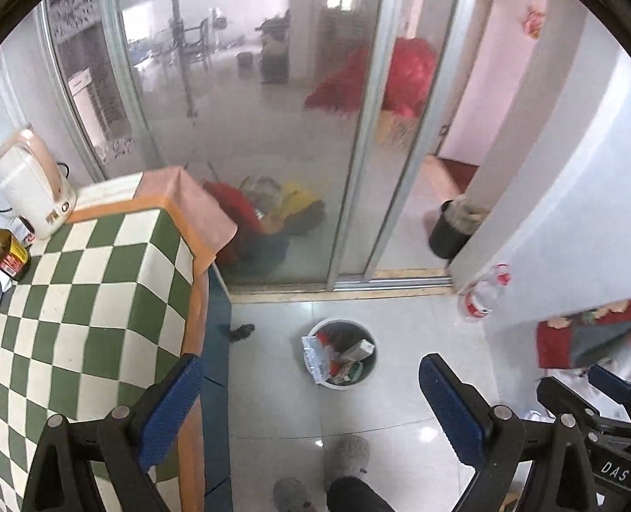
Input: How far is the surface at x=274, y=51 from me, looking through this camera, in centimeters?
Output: 43.1
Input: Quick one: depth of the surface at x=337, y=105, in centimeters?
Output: 54.7
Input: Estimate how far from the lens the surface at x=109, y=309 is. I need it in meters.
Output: 0.315
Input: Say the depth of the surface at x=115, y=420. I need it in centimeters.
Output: 5.8
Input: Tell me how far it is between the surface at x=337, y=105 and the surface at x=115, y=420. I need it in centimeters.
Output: 64.2
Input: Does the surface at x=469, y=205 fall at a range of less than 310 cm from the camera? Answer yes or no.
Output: yes
